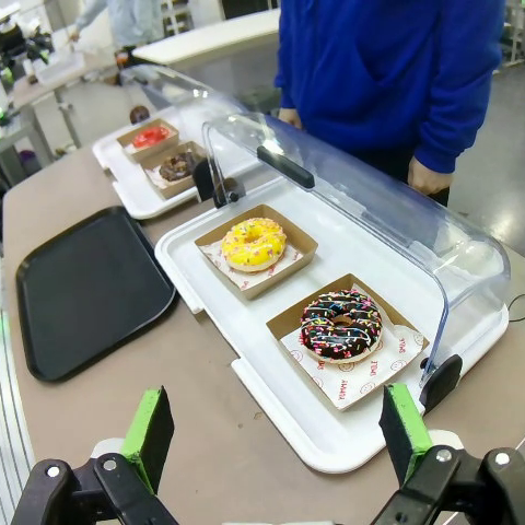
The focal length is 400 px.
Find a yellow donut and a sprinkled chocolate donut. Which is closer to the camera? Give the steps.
Yellow donut: at (255, 243), depth ~ 55.5 cm
Sprinkled chocolate donut: at (340, 323), depth ~ 44.2 cm
Comparison: 44.2 < 55.5
Closer to the camera: sprinkled chocolate donut
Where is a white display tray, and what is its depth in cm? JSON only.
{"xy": [334, 440], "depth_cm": 38.4}
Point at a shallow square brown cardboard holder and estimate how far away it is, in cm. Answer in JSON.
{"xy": [299, 240], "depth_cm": 56.3}
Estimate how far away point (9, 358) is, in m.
0.636
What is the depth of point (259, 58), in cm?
169.1
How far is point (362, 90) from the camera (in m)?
0.631
